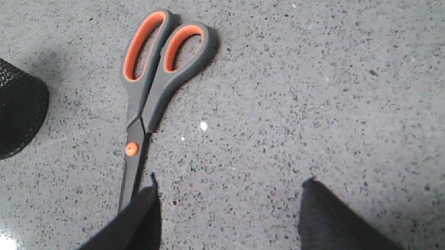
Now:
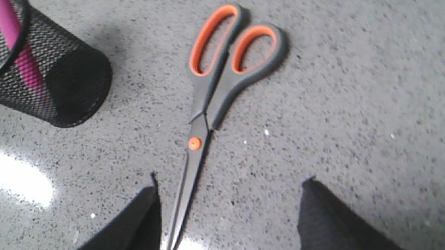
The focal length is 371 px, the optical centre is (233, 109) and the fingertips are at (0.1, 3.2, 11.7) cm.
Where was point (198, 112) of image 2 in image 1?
[134, 117]
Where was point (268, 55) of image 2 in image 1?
[198, 51]
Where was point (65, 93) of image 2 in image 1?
[2, 122]
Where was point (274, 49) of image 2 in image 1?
[202, 44]
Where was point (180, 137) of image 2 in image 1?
[118, 147]
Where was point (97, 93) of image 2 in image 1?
[34, 118]
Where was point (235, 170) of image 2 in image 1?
[175, 169]
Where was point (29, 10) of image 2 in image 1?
out of view
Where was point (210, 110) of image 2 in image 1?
[146, 112]
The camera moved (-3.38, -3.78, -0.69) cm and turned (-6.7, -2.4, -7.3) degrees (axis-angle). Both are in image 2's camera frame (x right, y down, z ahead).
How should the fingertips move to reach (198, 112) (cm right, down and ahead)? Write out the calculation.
Same point in image 1: (134, 117)
Lens distortion: small
Corrected for the turn = (134, 117) rotated by (6.7, 2.4, 7.3) degrees = (152, 62)
Disparity in y = 62 - 112 = -50 px
Pixels from centre = 62 - 109 = -47 px
Depth = (focal length * move down - pixels from centre * move ahead) / disparity = (371 * (-3.78) - (-47) * (-0.69)) / (-50) = (-1402.38 - 32.43) / (-50) = -1434.81 / (-50) = 28.7 cm
Right of the camera = (x - centre x) * depth / focal length = (198 - 233) * 28.7 / 371 = -2.7 cm
Down from the camera = (y - centre y) * depth / focal length = (112 - 109) * 28.7 / 371 = 0.2 cm
From the fingertips = (right, down, depth) - fingertips = (-2.7, 0.2, 28.7) - (0.1, 3.2, 11.7) = (-2.8, -3.0, 17.0) cm
Between the fingers? no
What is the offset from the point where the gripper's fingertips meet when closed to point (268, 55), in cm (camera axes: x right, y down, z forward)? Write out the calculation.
Same point in image 1: (198, 51)
Lens distortion: small
Corrected for the turn = (198, 51) rotated by (6.7, 2.4, 7.3) degrees = (224, 3)
Disparity in y = 3 - 55 = -52 px
Pixels from centre = 3 - 109 = -106 px
Depth = (focal length * move down - pixels from centre * move ahead) / disparity = (371 * (-3.78) - (-106) * (-0.69)) / (-52) = (-1402.38 - 73.14) / (-52) = -1475.52 / (-52) = 28.4 cm
Right of the camera = (x - centre x) * depth / focal length = (268 - 233) * 28.4 / 371 = 2.7 cm
Down from the camera = (y - centre y) * depth / focal length = (55 - 109) * 28.4 / 371 = -4.1 cm
From the fingertips = (right, down, depth) - fingertips = (2.7, -4.1, 28.4) - (0.1, 3.2, 11.7) = (2.6, -7.3, 16.7) cm
Between the fingers? no
